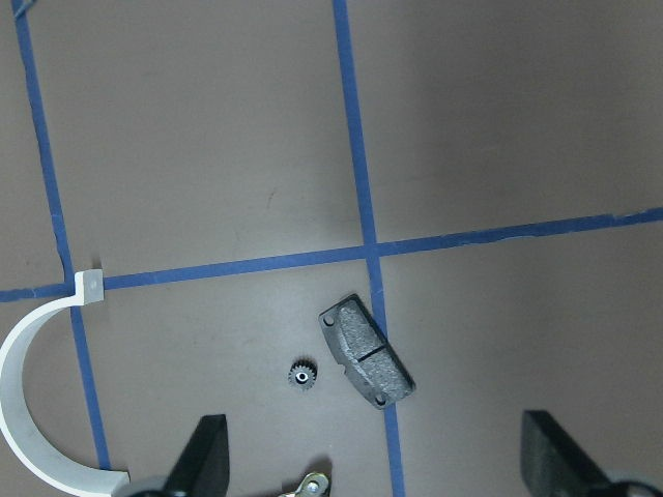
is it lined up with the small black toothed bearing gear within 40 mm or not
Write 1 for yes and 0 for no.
0
